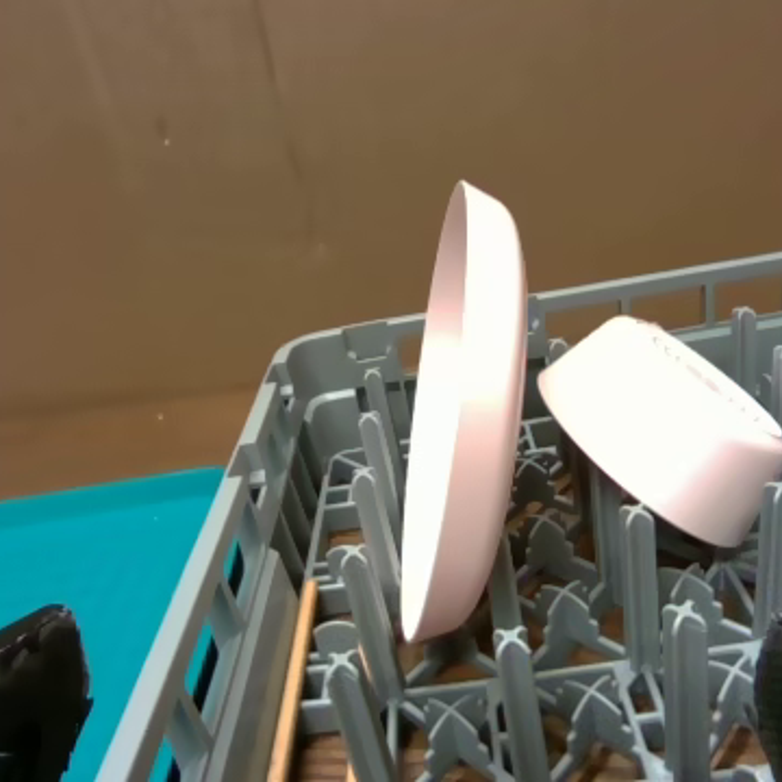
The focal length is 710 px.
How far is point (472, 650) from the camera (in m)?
0.311
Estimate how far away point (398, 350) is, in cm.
45.4
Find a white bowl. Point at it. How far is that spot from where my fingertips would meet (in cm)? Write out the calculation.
Where the fingertips would meet: at (415, 647), depth ≈ 9.5 cm
White bowl: at (463, 433), depth ≈ 20.5 cm
Forward = object depth - fingertip depth = 20.5 - 9.5 = 11.0 cm
Right of the fingertips ≈ 1.4 cm
Down from the fingertips ≈ -2.2 cm
Total distance = √(forward² + right² + down²) = √(11.0² + 1.4² + (-2.2)²) = 11.3 cm
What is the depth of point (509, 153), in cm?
55.3
